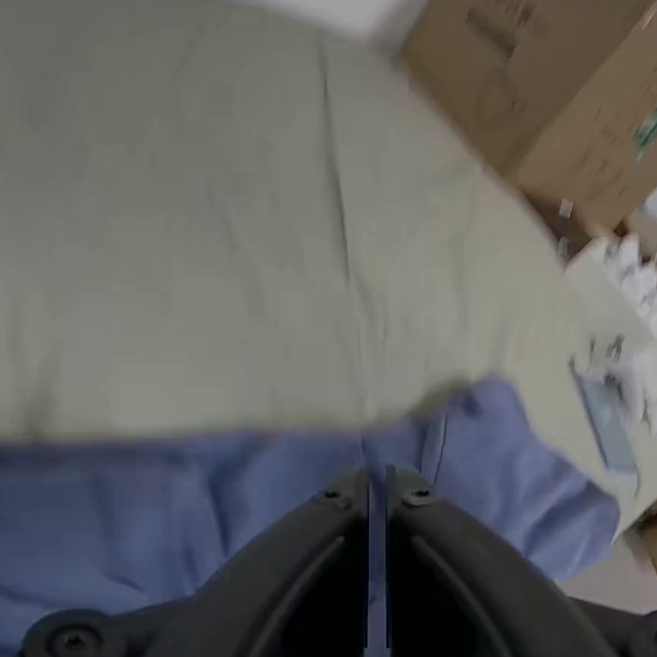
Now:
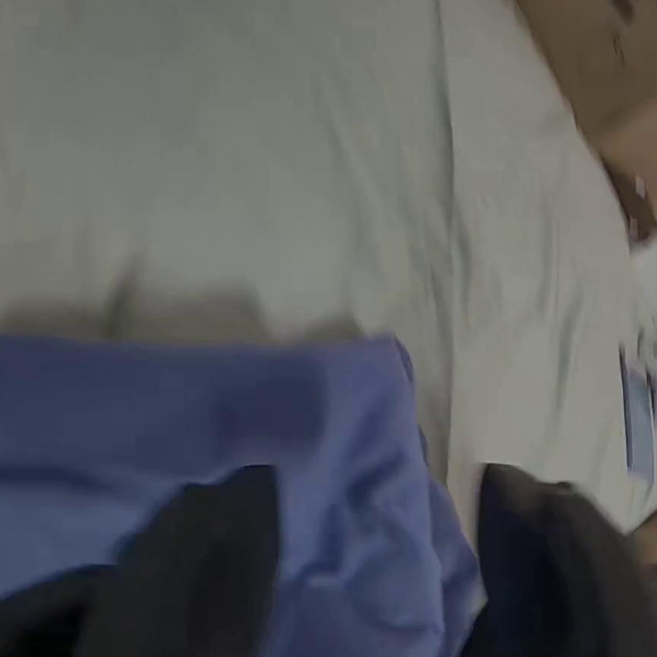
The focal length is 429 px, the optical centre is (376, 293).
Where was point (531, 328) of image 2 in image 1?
[455, 361]
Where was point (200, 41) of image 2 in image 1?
[102, 171]
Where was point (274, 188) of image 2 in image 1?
[175, 282]
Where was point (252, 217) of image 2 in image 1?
[158, 308]
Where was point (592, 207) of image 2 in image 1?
[512, 237]
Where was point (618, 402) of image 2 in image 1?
[579, 410]
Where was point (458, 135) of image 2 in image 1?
[351, 204]
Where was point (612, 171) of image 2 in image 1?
[535, 200]
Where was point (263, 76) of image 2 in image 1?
[158, 191]
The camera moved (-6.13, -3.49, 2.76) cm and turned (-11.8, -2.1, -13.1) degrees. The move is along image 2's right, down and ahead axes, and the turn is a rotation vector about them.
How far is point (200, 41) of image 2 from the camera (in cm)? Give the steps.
In image 1: (102, 171)
Lens distortion: too large to triangulate
Estimated depth ≈ 26.5 cm
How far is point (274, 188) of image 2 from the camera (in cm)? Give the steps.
In image 1: (175, 282)
Lens distortion: too large to triangulate
Estimated depth ≈ 26.6 cm
